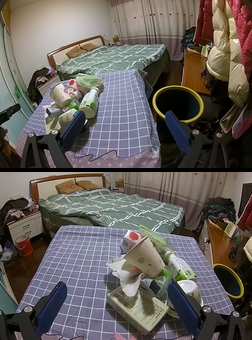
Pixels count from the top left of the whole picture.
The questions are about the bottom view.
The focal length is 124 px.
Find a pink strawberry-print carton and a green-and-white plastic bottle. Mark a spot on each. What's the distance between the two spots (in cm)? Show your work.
Pink strawberry-print carton: pixel (130, 239), depth ~ 40.1 cm
Green-and-white plastic bottle: pixel (178, 265), depth ~ 31.2 cm
Offset in the image plane ~ 15.0 cm
Depth offset = 40.1 - 31.2 = 8.9 cm
Distance = sqrt(offset in the image plane**2 + depth offset**2) = sqrt(15.0**2 + 8.9**2) = 17.4 cm
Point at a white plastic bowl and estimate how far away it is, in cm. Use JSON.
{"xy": [188, 287], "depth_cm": 21.2}
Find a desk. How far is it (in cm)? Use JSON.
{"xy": [76, 261], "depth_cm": 37.6}
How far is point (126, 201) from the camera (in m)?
1.90
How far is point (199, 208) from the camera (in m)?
2.34
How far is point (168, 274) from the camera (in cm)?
29.0
